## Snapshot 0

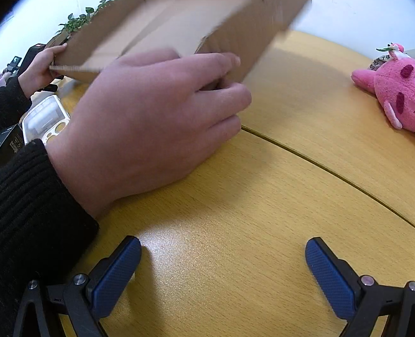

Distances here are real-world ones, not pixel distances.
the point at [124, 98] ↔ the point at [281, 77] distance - 25.1 centimetres
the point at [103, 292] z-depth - 6.3 centimetres
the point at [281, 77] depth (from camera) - 25.8 centimetres
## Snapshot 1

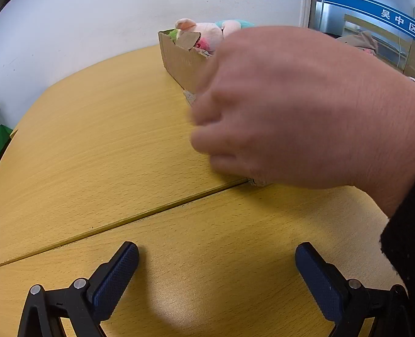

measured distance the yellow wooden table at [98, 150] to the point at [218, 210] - 14.7 centimetres
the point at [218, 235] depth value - 11.7 centimetres
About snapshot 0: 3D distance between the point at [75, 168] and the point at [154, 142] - 5.0 centimetres
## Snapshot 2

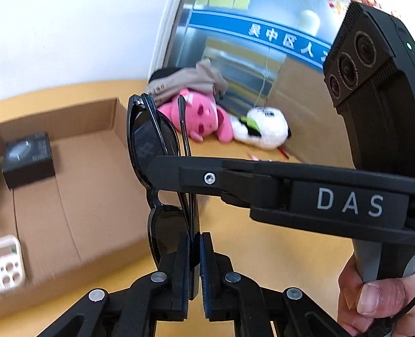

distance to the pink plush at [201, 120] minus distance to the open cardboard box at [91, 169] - 17.6 centimetres
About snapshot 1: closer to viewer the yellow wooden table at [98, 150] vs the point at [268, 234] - the point at [268, 234]
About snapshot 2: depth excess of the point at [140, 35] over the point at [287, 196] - 73.6 centimetres
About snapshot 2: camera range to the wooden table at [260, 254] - 31.2 centimetres
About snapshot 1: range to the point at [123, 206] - 13.3 centimetres
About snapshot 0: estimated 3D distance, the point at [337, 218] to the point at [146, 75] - 15.1 centimetres
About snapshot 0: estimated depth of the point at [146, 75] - 9.0 centimetres
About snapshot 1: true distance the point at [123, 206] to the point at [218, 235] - 7.6 centimetres
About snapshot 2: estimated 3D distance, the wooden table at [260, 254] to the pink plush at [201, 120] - 34.8 centimetres
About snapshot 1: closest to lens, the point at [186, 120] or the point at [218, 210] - the point at [218, 210]
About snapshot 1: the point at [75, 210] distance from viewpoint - 13.1 centimetres
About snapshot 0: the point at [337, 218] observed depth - 11.3 centimetres
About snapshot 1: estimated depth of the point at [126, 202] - 13.5 centimetres
